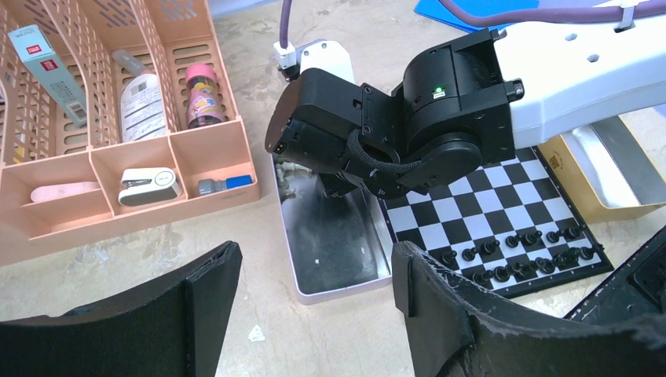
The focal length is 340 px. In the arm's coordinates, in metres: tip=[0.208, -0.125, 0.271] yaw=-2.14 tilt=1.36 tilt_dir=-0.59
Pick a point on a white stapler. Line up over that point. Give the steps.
White stapler: pixel (151, 184)
Where the gripper would land: (312, 334)
Offset right in the picture: about -0.189 m
Offset up in the picture: about 0.149 m
Picture right, in the arm's axes = (cos(yaw), sin(yaw)) = (cos(-2.14), sin(-2.14)) = (-0.539, -0.842)
Picture up, in the arm's axes = (-sin(yaw), cos(yaw)) = (0.842, -0.539)
Move = offset right * picture right + offset up * picture up = -0.189 * (-0.539, -0.842) + 0.149 * (0.842, -0.539) = (0.227, 0.079) m
Target = tip + move = (0.208, -0.125) + (0.227, 0.079) = (0.435, -0.046) m
Distance to move = sqrt(0.227^2 + 0.079^2) = 0.240 m
Lined up before the move (within 0.02 m)? 0.240 >= 0.02, so no
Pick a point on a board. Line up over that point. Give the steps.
Board: pixel (505, 202)
Where the gripper would land: (312, 334)
Offset right in the picture: about 0.258 m
Offset up in the picture: about 0.167 m
Picture right, in the arm's axes = (cos(yaw), sin(yaw)) = (cos(-2.14), sin(-2.14)) = (-0.539, -0.842)
Picture up, in the arm's axes = (-sin(yaw), cos(yaw)) = (0.842, -0.539)
Move = offset right * picture right + offset up * picture up = 0.258 * (-0.539, -0.842) + 0.167 * (0.842, -0.539) = (0.002, -0.307) m
Target = tip + move = (0.208, -0.125) + (0.002, -0.307) = (0.210, -0.432) m
Distance to move = sqrt(0.002^2 + (-0.307)^2) = 0.307 m
Lined up before the move (within 0.02 m)? 0.307 >= 0.02, so no
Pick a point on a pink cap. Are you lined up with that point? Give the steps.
Pink cap: pixel (197, 70)
Where the gripper would land: (312, 334)
Offset right in the picture: about -0.179 m
Offset up in the picture: about 0.344 m
Picture right, in the arm's axes = (cos(yaw), sin(yaw)) = (cos(-2.14), sin(-2.14)) = (-0.539, -0.842)
Picture up, in the arm's axes = (-sin(yaw), cos(yaw)) = (0.842, -0.539)
Move = offset right * picture right + offset up * picture up = -0.179 * (-0.539, -0.842) + 0.344 * (0.842, -0.539) = (0.386, -0.035) m
Target = tip + move = (0.208, -0.125) + (0.386, -0.035) = (0.594, -0.160) m
Distance to move = sqrt(0.386^2 + (-0.035)^2) = 0.388 m
Lined up (within 0.02 m)? 0.388 >= 0.02, so no
